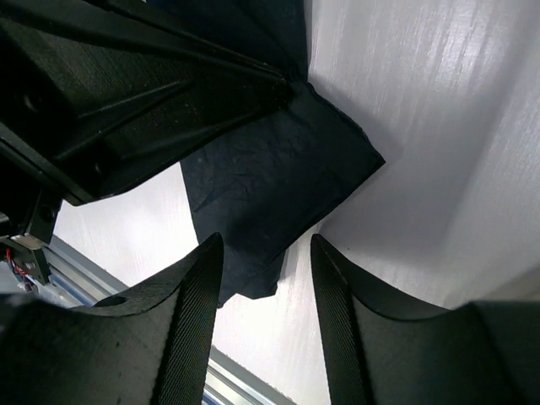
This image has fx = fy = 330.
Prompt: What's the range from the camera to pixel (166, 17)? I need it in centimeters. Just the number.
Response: 10.6

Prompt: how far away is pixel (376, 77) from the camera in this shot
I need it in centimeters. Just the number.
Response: 11.0

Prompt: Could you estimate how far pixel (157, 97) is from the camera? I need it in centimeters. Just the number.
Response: 10.7

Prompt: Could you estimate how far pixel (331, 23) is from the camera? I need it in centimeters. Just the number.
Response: 11.1

